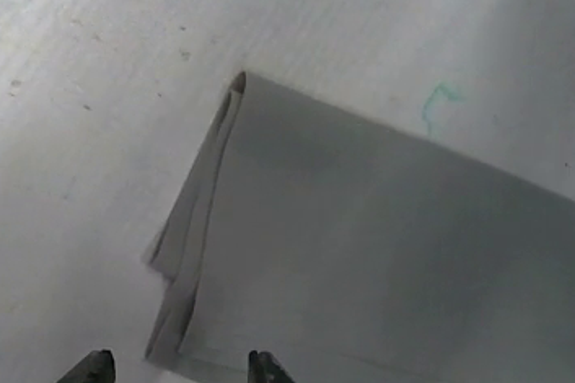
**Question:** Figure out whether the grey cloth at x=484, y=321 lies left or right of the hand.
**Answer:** Right, judging by the image.

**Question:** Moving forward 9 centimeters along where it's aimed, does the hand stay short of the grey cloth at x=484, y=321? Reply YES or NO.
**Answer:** NO

